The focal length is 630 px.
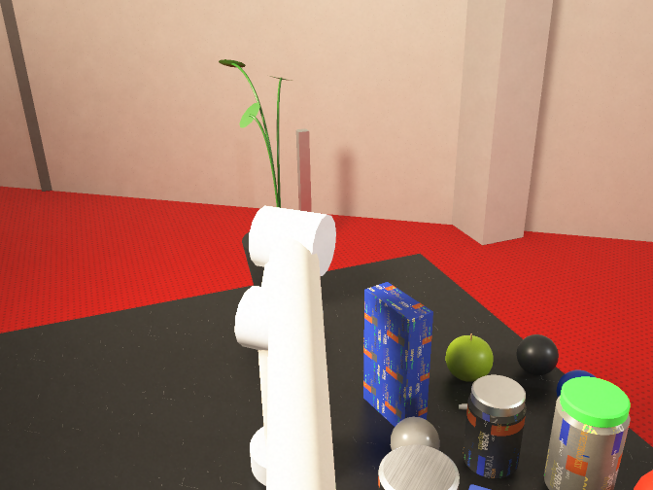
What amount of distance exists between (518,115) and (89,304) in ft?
6.29

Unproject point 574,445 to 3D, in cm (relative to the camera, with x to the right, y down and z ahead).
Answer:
(25.3, 20.5, 62.9)

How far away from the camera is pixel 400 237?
2964 millimetres

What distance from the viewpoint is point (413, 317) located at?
70.4 cm

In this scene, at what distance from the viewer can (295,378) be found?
1.617 feet

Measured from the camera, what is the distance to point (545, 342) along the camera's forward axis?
84.9 cm

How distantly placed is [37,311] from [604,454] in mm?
2252

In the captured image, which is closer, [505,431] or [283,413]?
[283,413]

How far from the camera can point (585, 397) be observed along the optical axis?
0.63 m

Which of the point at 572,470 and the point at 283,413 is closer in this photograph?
the point at 283,413

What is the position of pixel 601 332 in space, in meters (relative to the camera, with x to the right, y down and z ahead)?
(0.979, 0.310, 2.195)

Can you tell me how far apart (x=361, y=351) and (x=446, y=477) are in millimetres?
381

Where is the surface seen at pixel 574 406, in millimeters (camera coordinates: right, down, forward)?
(250, 163, 621)

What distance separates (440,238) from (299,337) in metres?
2.49

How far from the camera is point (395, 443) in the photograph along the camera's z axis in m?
0.70

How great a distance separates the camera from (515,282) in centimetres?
254.1

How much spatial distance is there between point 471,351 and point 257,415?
0.968 feet

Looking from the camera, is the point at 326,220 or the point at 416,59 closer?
the point at 326,220

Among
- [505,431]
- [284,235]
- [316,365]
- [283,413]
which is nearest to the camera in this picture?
[283,413]

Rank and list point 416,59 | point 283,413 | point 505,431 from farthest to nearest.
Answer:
point 416,59
point 505,431
point 283,413

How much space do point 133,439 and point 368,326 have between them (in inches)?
12.61

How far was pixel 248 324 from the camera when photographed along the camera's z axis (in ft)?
2.06

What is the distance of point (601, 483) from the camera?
0.64 metres
